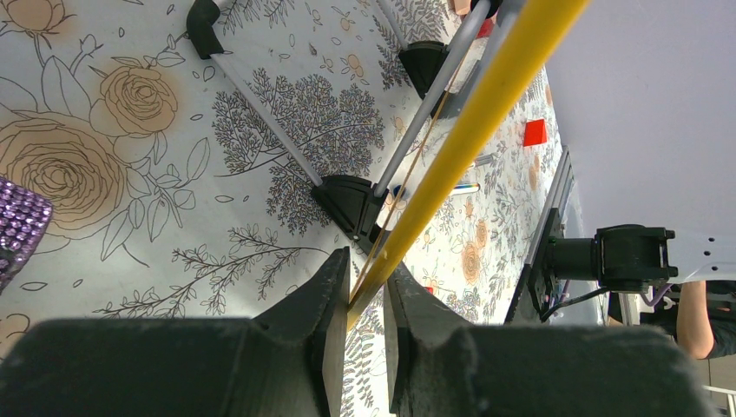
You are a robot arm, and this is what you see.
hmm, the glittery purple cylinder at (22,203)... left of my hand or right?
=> Easy: left.
